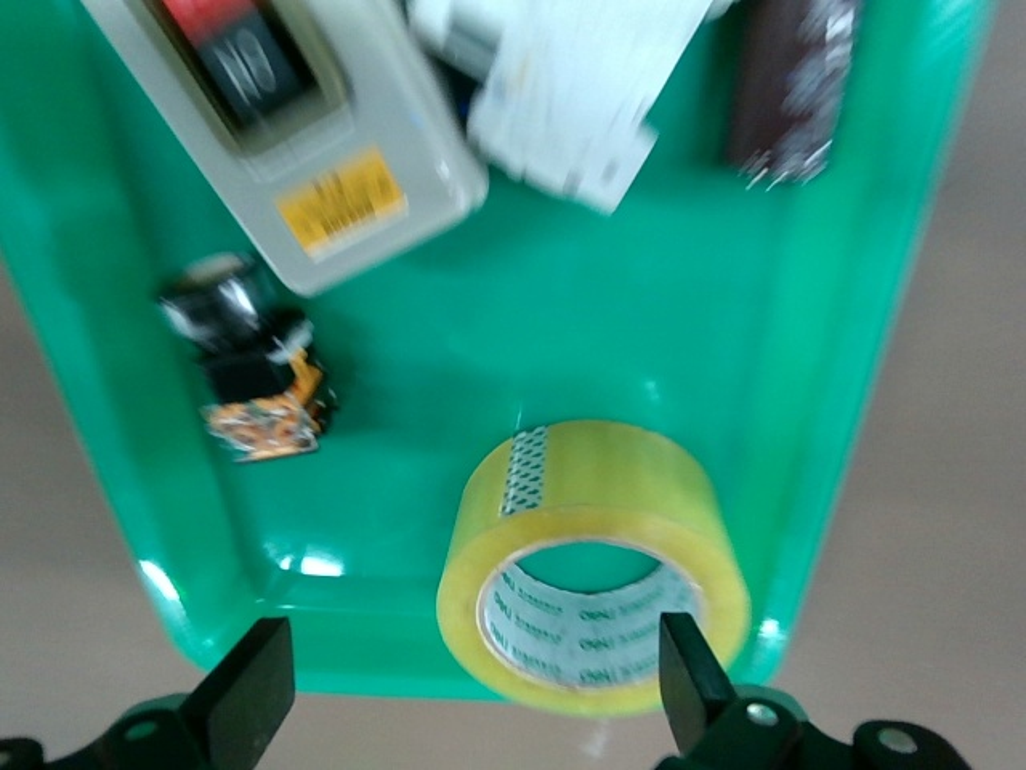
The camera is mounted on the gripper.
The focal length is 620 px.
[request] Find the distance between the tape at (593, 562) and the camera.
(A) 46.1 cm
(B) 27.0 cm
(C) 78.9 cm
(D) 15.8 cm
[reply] (B)
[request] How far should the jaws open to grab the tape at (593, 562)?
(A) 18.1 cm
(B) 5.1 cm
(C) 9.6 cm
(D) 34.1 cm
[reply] (C)
